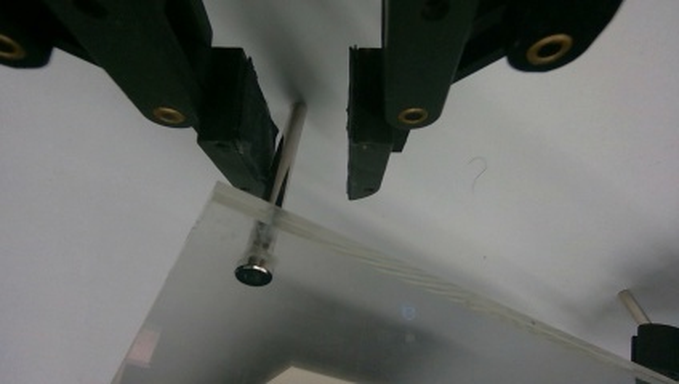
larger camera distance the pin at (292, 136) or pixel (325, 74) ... Pixel (325, 74)
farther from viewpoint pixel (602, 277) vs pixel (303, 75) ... Pixel (602, 277)
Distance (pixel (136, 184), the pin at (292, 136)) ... 83 mm
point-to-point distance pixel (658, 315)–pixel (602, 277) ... 64 mm
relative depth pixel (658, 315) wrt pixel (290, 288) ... 42 mm
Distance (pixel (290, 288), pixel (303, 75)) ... 102 mm
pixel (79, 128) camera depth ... 124 mm
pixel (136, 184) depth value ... 138 mm
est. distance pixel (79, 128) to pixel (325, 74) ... 90 mm
